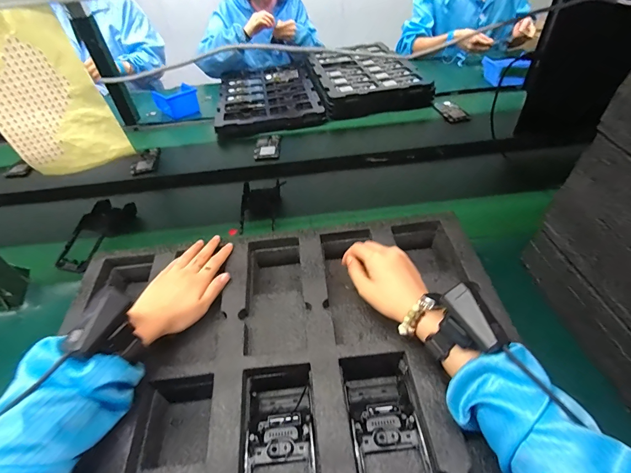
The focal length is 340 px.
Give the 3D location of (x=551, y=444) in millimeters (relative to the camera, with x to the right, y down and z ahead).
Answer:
(192, 169, 274)

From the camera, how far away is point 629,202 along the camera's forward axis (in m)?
0.394

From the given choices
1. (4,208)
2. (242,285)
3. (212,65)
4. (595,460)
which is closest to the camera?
(595,460)

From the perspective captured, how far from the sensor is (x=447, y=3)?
126.8cm

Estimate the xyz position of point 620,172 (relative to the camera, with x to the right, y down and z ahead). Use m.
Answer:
(0.361, -0.075, 0.399)

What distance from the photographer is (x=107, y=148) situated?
447 millimetres

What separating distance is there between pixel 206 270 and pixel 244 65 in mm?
1140

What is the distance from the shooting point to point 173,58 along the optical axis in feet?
5.027

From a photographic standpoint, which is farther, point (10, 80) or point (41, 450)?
point (10, 80)

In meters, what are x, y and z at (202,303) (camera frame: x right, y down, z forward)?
(-0.150, 0.089, 0.448)

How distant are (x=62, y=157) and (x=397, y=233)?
0.488m

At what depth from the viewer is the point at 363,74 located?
1.140m

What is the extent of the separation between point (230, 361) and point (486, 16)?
1.518 meters

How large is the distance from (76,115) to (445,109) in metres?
0.926

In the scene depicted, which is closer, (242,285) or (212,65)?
(242,285)

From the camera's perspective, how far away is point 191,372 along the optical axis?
404 mm

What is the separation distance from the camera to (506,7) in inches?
50.77

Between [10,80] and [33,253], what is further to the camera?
[33,253]

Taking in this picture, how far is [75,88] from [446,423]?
55.5 cm

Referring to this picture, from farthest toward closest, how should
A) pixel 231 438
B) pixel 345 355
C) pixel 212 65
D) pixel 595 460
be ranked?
1. pixel 212 65
2. pixel 345 355
3. pixel 231 438
4. pixel 595 460

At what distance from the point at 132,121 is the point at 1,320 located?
0.703 metres

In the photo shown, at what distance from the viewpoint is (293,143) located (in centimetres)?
97.5

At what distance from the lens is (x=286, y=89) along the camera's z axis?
1.177 meters
